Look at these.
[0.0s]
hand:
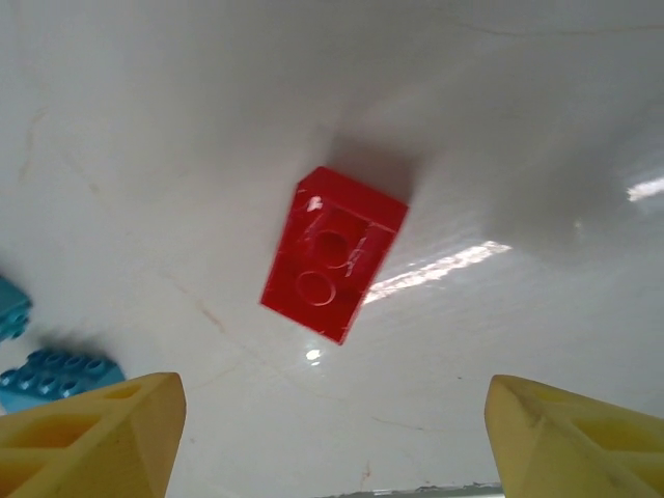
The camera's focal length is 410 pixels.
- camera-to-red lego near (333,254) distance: 4.8 in
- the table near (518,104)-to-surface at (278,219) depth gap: 1.6 in
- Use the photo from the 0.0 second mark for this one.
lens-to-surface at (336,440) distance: 7.6 in
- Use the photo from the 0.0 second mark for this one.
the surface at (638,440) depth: 2.7 in
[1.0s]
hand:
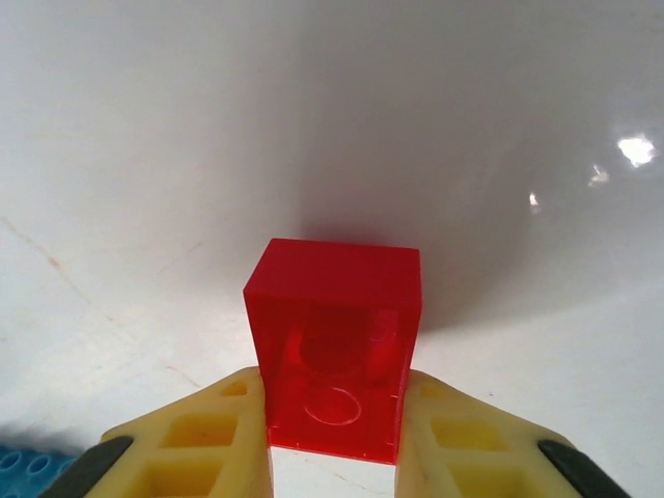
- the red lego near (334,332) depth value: 3.0 in
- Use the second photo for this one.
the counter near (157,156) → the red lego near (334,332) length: 2.3 in
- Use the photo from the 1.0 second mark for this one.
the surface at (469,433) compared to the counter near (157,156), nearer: The surface at (469,433)
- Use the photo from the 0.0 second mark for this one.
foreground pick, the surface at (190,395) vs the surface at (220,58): The surface at (220,58)
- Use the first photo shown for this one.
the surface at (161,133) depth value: 5.8 in
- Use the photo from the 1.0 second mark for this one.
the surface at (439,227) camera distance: 3.5 in
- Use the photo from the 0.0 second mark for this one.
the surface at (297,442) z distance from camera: 8.1 in
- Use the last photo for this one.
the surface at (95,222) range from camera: 4.2 in
